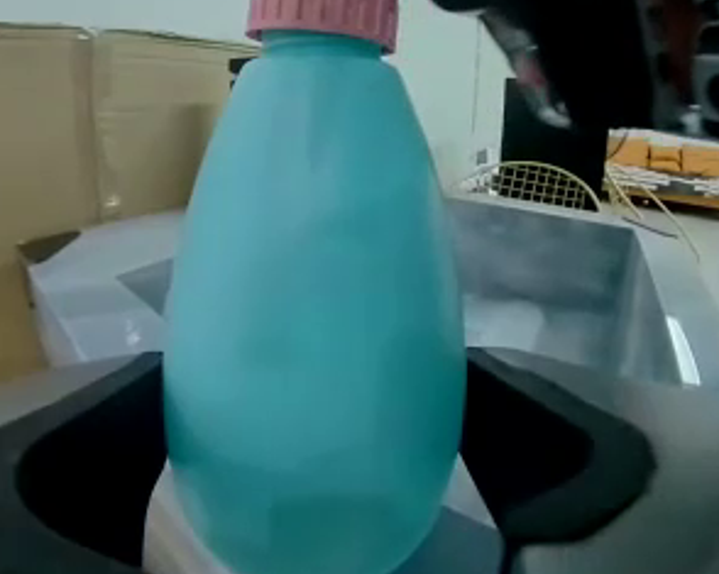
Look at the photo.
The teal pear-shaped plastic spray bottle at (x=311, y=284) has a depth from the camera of 7 centimetres.
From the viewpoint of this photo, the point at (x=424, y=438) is 9 centimetres away.
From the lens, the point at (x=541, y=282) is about 48 centimetres away.
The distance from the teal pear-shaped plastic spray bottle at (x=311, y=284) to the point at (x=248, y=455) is 4 centimetres.
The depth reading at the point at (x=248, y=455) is 8 centimetres.
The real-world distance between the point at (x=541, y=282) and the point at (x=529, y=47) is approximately 43 centimetres.
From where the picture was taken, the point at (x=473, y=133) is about 204 centimetres away.
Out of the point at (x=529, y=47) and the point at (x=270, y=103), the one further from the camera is the point at (x=529, y=47).
